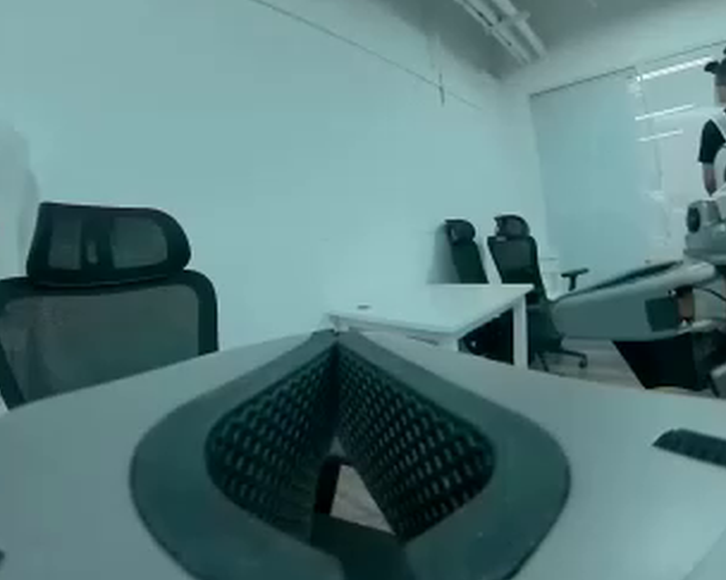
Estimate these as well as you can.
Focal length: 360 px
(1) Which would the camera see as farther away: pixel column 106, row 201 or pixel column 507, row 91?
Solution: Pixel column 507, row 91.
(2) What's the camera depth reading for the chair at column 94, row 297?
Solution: Roughly 64.1 cm.
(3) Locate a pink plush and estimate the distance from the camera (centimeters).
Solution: Pink plush not found.
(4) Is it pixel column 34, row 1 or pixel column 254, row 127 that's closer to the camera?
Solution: Pixel column 34, row 1.
